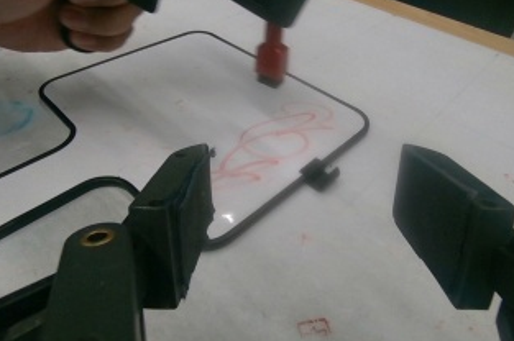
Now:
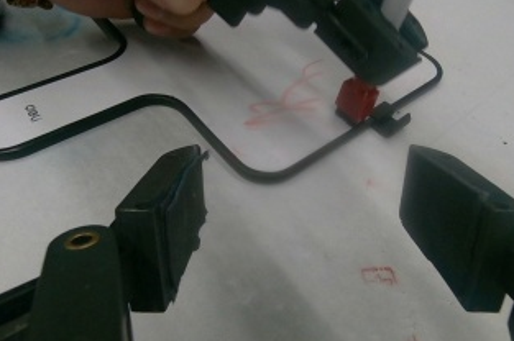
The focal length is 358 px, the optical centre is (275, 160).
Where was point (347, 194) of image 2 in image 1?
[283, 251]
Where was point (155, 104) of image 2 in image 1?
[103, 185]
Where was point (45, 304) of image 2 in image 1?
on the gripper
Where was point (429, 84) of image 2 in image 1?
[357, 136]
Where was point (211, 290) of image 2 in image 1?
out of view
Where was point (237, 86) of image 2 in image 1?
hidden
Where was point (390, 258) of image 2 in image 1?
[324, 308]
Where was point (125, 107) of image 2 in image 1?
[74, 192]
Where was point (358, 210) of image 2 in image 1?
[294, 265]
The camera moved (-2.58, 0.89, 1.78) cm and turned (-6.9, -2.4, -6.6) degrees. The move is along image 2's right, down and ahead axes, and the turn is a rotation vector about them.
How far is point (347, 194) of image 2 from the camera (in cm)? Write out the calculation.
Same point in image 1: (283, 251)
Lens distortion: small
Corrected for the turn = (283, 251) rotated by (6.9, 2.4, 6.6) degrees = (290, 208)
Shift in x = 290 − 347 = -57 px
Pixels from centre = 290 − 275 = 15 px
Depth = (focal length × move right − pixels from centre × move ahead) / shift = (358 × (-2.58) − 15 × 1.78) / (-57) = (-923.64 − 26.7) / (-57) = -950.34 / (-57) = 16.7 cm
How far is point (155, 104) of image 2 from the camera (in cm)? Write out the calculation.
Same point in image 1: (103, 185)
Lens distortion: small
Corrected for the turn = (103, 185) rotated by (6.9, 2.4, 6.6) degrees = (122, 123)
Shift in x = 122 − 155 = -33 px
Pixels from centre = 122 − 275 = -153 px
Depth = (focal length × move right − pixels from centre × move ahead) / shift = (358 × (-2.58) − (-153) × 1.78) / (-33) = (-923.64 − (-272.34)) / (-33) = -651.3 / (-33) = 19.7 cm
